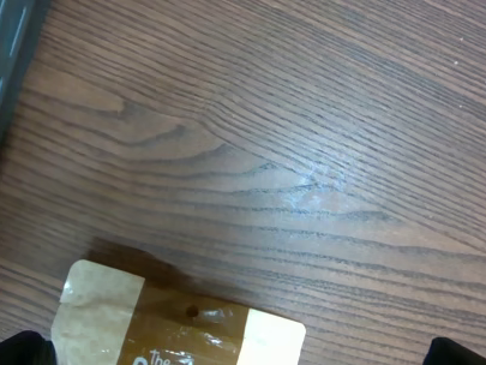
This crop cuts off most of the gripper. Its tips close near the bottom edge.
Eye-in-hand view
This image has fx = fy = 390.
Along the tool's pointing axis, how far past the tip is the Pantree pouch at <178, 359> in meters? A rough figure will do. Tell me briefly.
Answer:
The Pantree pouch at <178, 359> is 0.10 metres ahead.
Aligning with the Pantree pouch at <178, 359>. Lateral correction? Vertical correction in meters? A rough figure will do. Tell me briefly.
Answer:
Move 0.03 metres left and 0.10 metres down.
